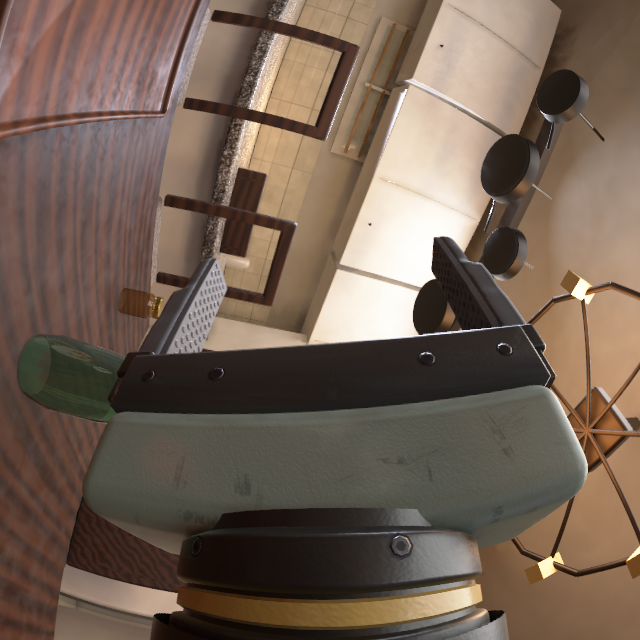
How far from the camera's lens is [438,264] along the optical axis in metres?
0.146

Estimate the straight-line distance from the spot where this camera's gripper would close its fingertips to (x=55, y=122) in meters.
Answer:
0.398

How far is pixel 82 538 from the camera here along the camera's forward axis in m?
0.844

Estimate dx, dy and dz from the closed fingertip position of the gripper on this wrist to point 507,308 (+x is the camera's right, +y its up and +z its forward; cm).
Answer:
(6.3, -2.6, -6.1)

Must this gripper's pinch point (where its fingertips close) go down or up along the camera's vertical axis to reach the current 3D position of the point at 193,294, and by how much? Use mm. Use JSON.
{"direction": "down", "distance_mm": 19}

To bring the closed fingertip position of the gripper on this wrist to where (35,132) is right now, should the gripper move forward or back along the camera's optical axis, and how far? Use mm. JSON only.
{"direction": "forward", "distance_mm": 74}

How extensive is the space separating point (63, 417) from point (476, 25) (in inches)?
126.95

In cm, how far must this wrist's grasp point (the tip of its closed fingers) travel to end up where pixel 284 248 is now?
101.7

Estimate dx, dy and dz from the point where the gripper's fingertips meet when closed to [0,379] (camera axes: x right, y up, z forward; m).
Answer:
(-0.433, -0.110, 0.110)

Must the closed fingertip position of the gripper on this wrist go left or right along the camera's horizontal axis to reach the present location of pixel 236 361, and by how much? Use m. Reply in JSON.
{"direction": "left", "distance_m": 0.024}

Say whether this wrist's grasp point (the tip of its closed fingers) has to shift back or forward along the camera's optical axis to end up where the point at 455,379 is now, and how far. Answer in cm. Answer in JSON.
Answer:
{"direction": "back", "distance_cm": 9.6}

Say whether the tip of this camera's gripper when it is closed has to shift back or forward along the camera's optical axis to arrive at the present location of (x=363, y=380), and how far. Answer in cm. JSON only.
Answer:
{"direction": "back", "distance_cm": 9.3}

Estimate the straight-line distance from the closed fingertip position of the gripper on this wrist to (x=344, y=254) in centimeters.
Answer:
253.7

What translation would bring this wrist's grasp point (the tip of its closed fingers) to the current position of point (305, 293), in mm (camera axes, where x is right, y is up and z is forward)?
(-158, 254, 3254)

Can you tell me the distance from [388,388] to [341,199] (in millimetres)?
3029

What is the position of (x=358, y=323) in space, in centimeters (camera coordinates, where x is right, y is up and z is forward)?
(37.1, -3.4, 307.0)

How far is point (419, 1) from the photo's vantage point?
5.715ft

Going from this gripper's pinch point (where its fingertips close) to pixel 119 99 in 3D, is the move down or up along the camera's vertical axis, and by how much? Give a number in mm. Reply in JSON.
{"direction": "up", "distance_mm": 357}

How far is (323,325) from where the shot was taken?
3038 millimetres

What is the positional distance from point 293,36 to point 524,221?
2338 millimetres
